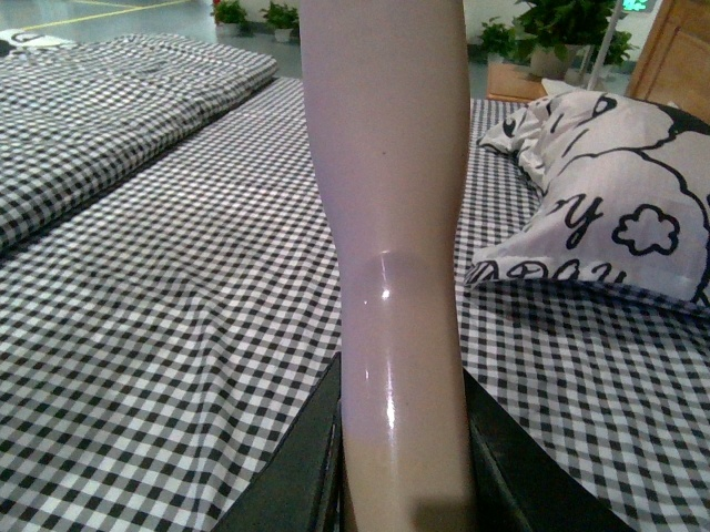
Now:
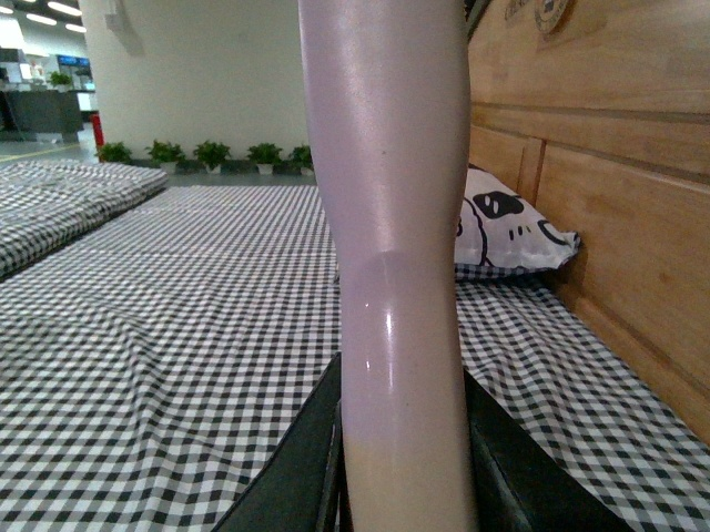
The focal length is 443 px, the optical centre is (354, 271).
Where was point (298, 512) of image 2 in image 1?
on the gripper
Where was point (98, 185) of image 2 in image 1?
[200, 75]
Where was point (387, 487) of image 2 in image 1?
moved
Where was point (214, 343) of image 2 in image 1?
[306, 362]
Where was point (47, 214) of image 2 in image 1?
[140, 118]
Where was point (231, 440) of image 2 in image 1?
out of view
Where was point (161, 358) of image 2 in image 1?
[239, 377]
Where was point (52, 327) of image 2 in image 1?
[125, 294]
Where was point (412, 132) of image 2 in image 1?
moved
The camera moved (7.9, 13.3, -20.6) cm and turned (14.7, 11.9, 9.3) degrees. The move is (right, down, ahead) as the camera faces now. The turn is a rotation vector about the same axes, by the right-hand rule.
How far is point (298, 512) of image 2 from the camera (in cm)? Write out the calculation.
In image 1: it moves with the camera, so can't triangulate
Depth by eye ≈ 6.2 cm
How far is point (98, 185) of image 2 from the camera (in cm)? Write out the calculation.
In image 1: (200, 75)
Lens distortion: small
With the camera's turn undone = (200, 75) rotated by (-14.7, -11.9, -9.3) degrees = (81, 221)
Shift in y = 221 - 185 = 36 px
Pixels from centre = 221 - 271 = -50 px
Depth = (focal length * move down - pixels from centre * move ahead) / shift = (443 * 13.3 - (-50) * (-20.6)) / 36 = (5891.9 - 1030) / 36 = 4861.9 / 36 = 135.1 cm
